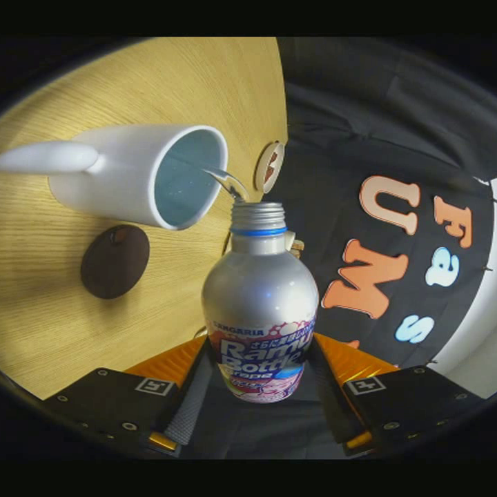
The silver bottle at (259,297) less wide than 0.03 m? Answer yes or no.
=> no
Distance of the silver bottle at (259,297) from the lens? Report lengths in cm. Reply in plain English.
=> From where the picture was taken, the silver bottle at (259,297) is about 10.2 cm away.
